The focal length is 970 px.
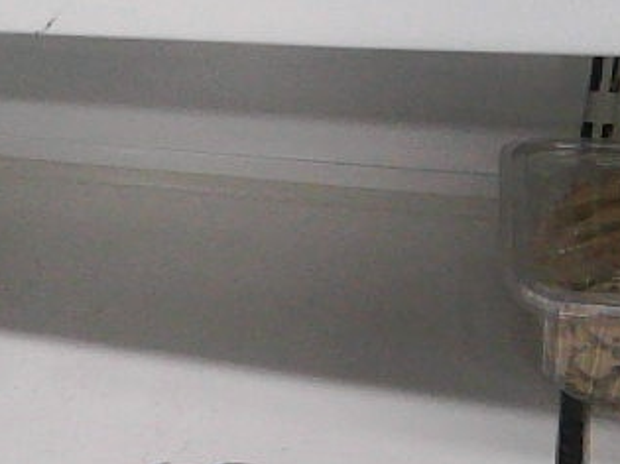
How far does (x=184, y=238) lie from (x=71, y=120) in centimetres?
15.3

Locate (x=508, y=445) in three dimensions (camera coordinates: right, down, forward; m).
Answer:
(0.100, 0.108, 0.499)

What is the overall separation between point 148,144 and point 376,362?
0.279 m

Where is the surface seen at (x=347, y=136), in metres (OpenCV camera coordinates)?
(0.027, -0.066, 0.691)

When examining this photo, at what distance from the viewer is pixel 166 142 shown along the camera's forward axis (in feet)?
2.394

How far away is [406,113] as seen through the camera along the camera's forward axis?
66.9 centimetres

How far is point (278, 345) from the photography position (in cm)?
57.0

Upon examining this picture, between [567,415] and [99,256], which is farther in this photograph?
[99,256]

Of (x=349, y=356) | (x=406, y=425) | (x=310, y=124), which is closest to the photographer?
(x=406, y=425)

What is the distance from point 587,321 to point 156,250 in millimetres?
302

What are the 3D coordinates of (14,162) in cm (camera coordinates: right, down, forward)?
(-23.8, -5.7, 77.5)

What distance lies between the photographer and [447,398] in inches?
20.81

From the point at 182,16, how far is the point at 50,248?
432 mm

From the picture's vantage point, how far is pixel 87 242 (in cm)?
67.2

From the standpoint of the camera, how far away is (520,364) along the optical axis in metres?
0.549

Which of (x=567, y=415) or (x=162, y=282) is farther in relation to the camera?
(x=162, y=282)

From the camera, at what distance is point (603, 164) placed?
0.551 m

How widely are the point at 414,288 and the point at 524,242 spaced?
0.123 m

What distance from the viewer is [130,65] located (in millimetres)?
702

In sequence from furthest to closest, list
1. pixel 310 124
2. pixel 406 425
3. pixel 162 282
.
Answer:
pixel 310 124, pixel 162 282, pixel 406 425

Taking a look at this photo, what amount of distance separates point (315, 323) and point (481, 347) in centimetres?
9.6

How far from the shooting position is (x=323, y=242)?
65.6 centimetres

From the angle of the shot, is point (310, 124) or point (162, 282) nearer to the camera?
point (162, 282)
